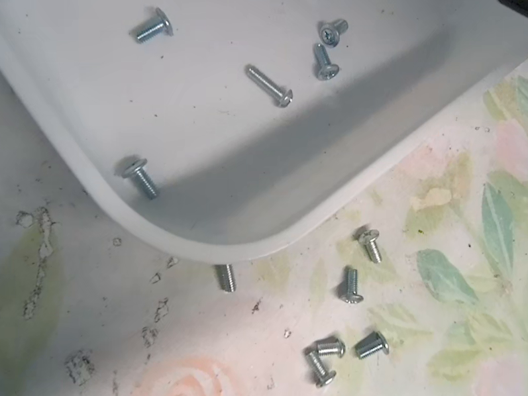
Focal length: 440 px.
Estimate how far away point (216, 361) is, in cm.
20.1
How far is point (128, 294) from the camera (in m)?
0.188
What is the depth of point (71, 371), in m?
0.177
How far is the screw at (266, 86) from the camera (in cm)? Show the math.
Actual span ≈ 2.4 cm
Endpoints: (246, 73), (290, 102)
Apparent span = √((290 - 246)² + (102 - 73)²) = 53 px
Distance = focal length · actual span / apparent span = 440 · 2.4 / 53 = 19.9 cm
